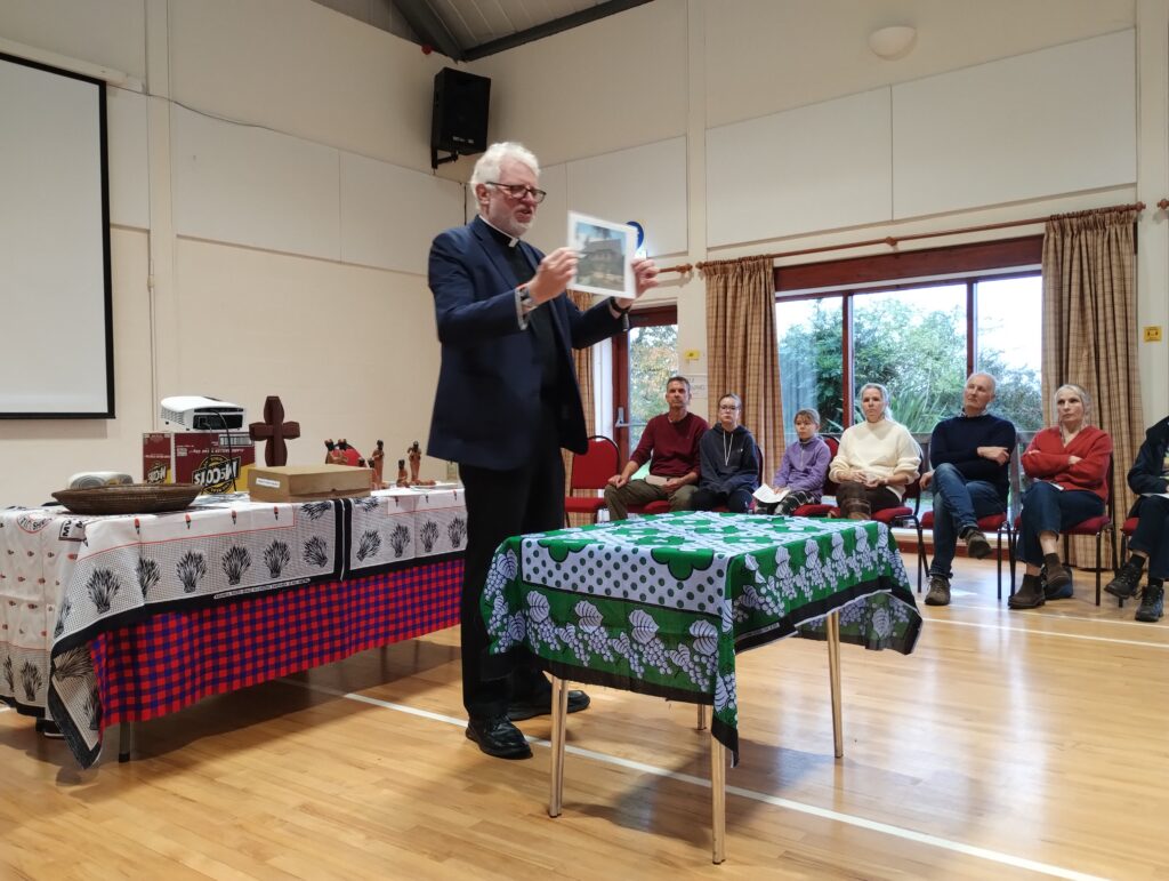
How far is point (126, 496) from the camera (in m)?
2.332
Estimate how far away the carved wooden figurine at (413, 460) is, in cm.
357.0
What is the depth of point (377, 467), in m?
3.490
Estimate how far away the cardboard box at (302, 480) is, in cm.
273.6
